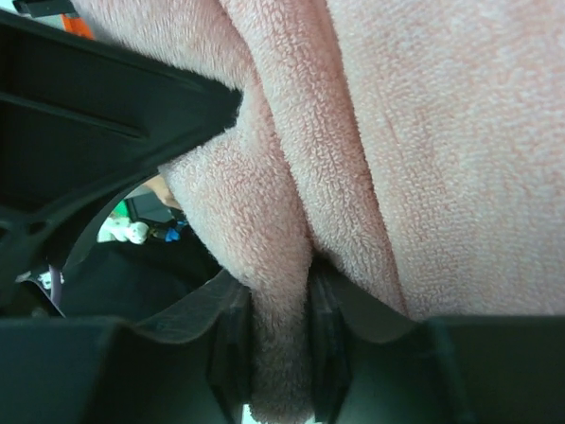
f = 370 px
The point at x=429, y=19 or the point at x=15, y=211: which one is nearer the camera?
the point at x=429, y=19

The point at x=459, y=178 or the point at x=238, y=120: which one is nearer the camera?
the point at x=459, y=178

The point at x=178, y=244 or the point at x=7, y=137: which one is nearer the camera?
the point at x=7, y=137

